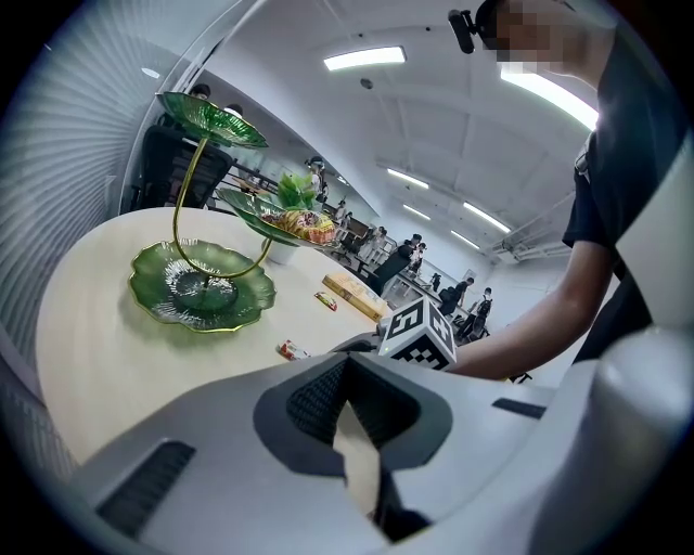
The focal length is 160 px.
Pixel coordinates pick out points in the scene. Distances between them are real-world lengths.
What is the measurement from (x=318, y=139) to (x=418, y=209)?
3.93m

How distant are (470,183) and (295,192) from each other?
4.83 metres

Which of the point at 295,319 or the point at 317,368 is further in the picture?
the point at 295,319

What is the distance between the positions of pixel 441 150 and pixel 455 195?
1524 millimetres

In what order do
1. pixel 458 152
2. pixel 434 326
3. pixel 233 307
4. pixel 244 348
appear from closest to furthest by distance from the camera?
pixel 434 326 → pixel 244 348 → pixel 233 307 → pixel 458 152

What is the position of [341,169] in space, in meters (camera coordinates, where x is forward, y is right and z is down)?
(4.158, -0.179, -2.974)

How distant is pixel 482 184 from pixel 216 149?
493.5cm

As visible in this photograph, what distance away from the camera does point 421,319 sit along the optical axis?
0.548 feet

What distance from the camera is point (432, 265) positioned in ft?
17.33

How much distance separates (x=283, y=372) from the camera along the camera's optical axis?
0.07m

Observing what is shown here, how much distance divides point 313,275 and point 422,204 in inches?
237.08

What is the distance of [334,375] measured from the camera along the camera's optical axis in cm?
8.7

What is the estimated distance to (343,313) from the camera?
1.533ft

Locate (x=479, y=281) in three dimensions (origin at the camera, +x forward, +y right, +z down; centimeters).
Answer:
(483.9, 465.5, 23.4)

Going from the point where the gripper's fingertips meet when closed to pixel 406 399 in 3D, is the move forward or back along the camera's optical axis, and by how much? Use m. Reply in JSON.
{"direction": "back", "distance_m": 0.054}

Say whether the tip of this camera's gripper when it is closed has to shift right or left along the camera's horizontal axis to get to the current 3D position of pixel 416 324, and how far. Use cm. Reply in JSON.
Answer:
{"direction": "right", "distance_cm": 6.6}

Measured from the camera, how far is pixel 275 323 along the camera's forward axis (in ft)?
0.97

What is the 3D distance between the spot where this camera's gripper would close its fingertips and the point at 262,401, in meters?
0.07

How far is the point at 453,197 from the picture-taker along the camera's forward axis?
4018mm

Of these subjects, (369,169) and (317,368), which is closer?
(317,368)

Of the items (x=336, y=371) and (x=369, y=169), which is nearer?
(x=336, y=371)

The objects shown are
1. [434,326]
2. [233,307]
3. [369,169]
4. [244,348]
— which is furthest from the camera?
[369,169]

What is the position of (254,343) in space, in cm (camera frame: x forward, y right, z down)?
(23.0, -14.9, 11.0)

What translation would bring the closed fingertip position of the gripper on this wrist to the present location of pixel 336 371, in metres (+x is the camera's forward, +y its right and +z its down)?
(-0.020, -0.014, 0.005)

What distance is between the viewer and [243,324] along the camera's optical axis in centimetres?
19.3

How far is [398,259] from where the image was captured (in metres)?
2.06

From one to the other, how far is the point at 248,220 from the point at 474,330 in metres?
5.06
